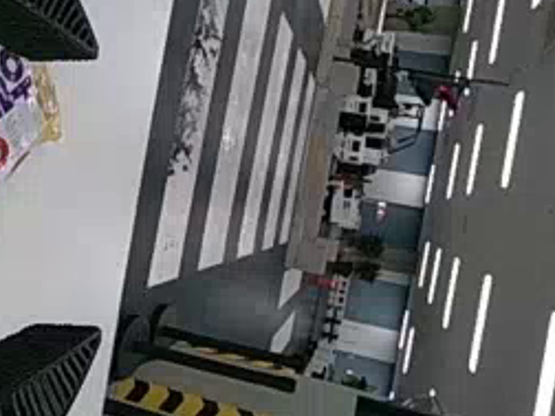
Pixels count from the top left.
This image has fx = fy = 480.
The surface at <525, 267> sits 488 centimetres from the camera.
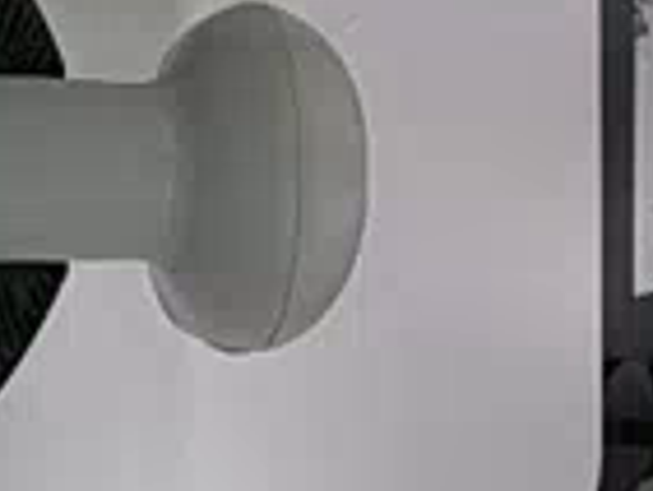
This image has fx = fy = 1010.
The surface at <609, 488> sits 226 centimetres from the camera.
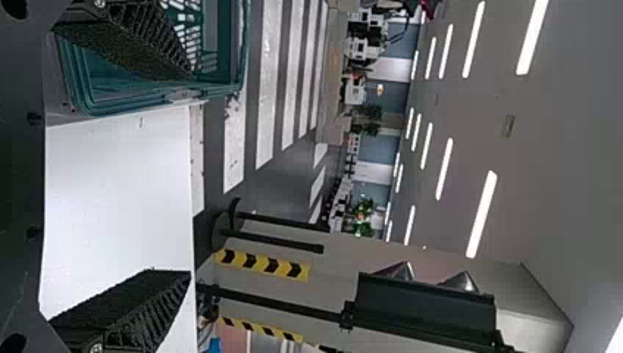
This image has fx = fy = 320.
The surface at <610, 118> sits 216 centimetres from the camera.
